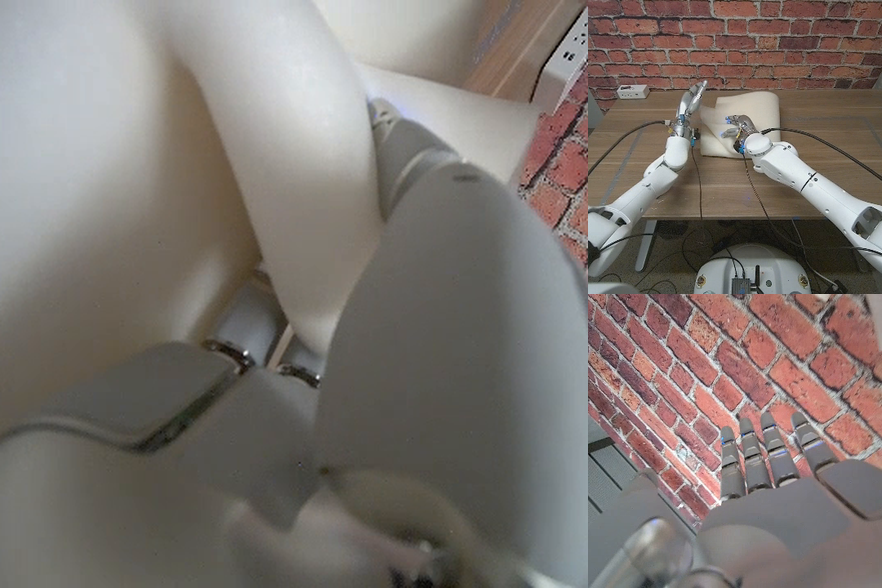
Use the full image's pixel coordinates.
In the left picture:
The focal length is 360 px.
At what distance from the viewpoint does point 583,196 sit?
1.625ft

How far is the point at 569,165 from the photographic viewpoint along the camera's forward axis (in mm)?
516

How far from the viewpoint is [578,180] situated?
1.655 ft

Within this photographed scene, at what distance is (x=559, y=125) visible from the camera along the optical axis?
541mm

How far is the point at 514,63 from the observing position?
393mm
